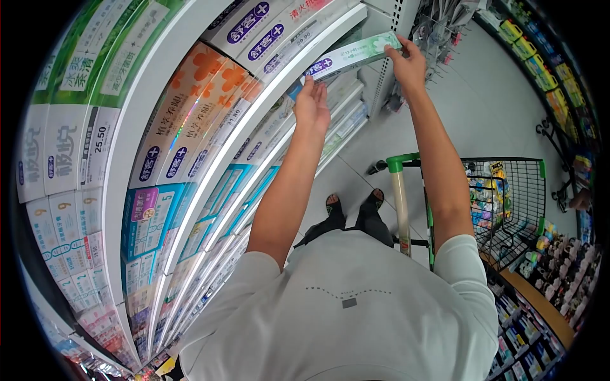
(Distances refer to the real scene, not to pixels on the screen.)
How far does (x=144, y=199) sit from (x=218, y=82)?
232 millimetres

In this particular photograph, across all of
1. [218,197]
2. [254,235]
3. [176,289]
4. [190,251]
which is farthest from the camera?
[176,289]

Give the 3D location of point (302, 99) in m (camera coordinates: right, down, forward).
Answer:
(-0.018, -0.181, 0.321)

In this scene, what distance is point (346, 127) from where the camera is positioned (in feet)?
3.198

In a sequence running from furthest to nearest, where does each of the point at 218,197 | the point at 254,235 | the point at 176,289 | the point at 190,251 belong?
1. the point at 176,289
2. the point at 190,251
3. the point at 218,197
4. the point at 254,235

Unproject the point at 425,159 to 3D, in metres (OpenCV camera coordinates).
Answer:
(0.201, -0.070, 0.299)

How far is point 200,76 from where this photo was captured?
0.182 meters

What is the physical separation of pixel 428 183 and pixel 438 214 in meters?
0.059

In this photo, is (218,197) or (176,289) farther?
(176,289)

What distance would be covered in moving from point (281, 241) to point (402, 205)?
25.2 cm

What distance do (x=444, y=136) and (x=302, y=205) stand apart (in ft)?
0.925

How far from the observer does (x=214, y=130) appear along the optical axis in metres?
0.287

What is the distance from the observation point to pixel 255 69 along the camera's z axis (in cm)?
24.8

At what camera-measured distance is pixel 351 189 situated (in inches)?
50.72

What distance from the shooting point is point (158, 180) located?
25.2 centimetres

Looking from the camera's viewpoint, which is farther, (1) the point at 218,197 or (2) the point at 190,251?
(2) the point at 190,251

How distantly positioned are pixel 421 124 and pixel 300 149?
22.0 cm

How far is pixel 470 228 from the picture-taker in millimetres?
235

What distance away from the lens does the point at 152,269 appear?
1.291 feet

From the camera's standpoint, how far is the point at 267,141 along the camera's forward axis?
19.34 inches

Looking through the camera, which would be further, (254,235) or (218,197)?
(218,197)

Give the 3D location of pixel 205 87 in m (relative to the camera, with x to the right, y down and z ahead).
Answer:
(-0.145, -0.152, 0.203)

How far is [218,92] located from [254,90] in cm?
7.7
